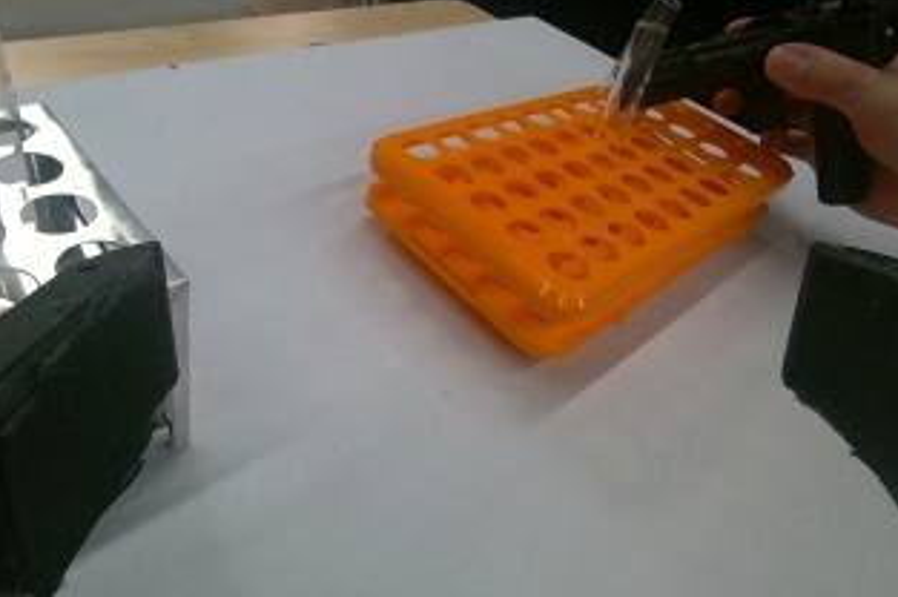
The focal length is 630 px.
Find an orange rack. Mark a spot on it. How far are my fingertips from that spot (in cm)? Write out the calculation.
Where the fingertips would meet: pixel (468, 263), depth ≈ 11.2 cm
Orange rack: pixel (555, 216), depth ≈ 27.9 cm
Forward = object depth - fingertip depth = 27.9 - 11.2 = 16.7 cm
Right of the fingertips ≈ 5.4 cm
Down from the fingertips ≈ -1.8 cm
Distance = sqrt(forward^2 + right^2 + down^2) = sqrt(16.7^2 + 5.4^2 + (-1.8)^2) = 17.6 cm
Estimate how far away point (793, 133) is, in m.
0.372
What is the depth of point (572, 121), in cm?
35.1
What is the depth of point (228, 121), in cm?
36.3
